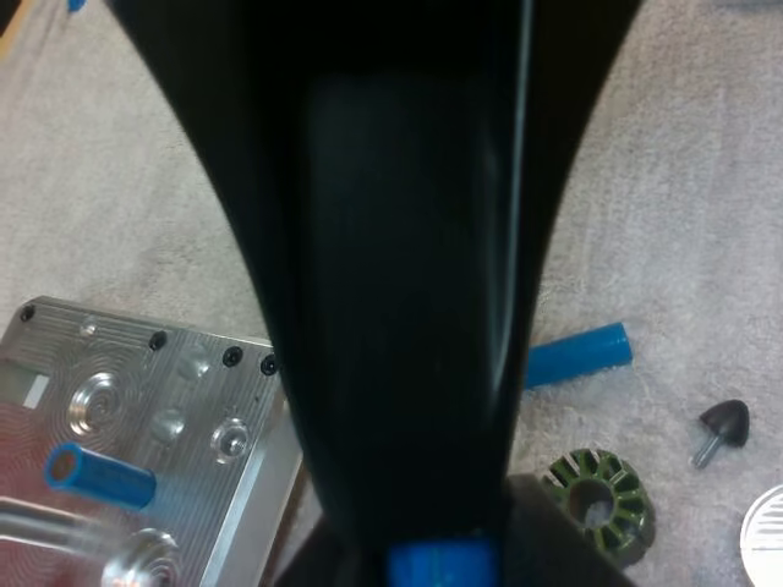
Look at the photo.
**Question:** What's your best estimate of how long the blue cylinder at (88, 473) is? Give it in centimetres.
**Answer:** 5 cm.

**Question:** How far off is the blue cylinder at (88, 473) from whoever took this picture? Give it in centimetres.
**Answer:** 30 cm.

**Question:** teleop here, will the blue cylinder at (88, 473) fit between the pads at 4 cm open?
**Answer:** Yes.

